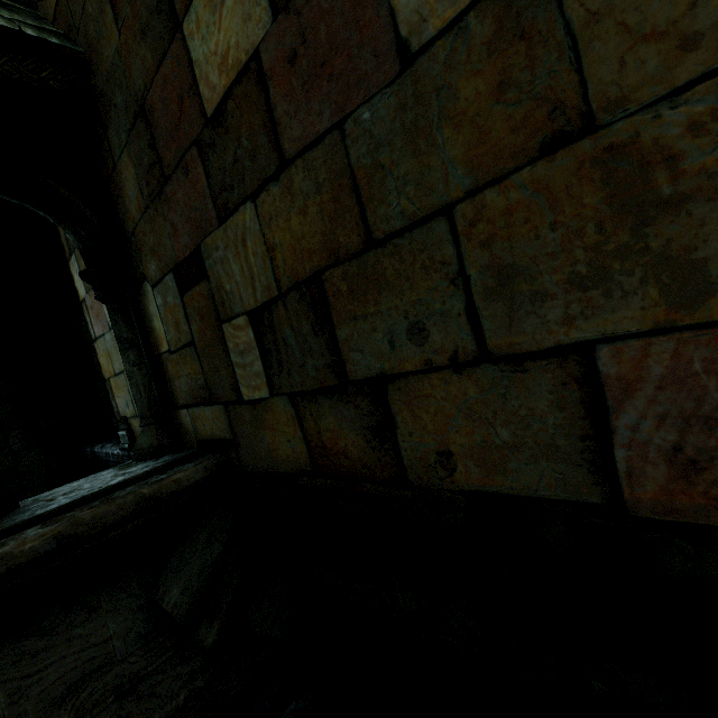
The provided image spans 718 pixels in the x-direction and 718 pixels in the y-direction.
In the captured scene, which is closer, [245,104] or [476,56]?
[476,56]

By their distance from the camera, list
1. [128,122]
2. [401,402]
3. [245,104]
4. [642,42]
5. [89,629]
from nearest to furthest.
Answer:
[642,42]
[401,402]
[245,104]
[89,629]
[128,122]

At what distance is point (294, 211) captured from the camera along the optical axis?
4.02 ft

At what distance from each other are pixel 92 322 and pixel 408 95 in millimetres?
3455

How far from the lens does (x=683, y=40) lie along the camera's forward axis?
1.86 ft

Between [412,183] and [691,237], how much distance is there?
1.91ft

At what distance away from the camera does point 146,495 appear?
171 centimetres

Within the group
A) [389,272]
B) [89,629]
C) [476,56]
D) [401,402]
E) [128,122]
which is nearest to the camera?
[476,56]

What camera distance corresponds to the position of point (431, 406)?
103 centimetres

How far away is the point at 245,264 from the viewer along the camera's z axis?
148 centimetres

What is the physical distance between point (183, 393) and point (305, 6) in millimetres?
1929

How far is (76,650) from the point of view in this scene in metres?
1.56

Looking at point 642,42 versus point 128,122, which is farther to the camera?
point 128,122

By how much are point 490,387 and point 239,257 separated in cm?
114

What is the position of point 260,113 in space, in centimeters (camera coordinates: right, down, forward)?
(-34, -84, 123)

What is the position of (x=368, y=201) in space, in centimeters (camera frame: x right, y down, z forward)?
(3, -45, 102)

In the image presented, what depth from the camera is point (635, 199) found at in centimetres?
64

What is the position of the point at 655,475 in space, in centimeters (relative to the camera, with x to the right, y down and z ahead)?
(59, 23, 71)

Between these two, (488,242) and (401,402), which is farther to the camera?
(401,402)

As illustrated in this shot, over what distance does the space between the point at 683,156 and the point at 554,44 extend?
316 millimetres

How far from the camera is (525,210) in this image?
0.76m

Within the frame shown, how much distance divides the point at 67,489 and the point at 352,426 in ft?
6.11

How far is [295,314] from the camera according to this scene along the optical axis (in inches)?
52.7
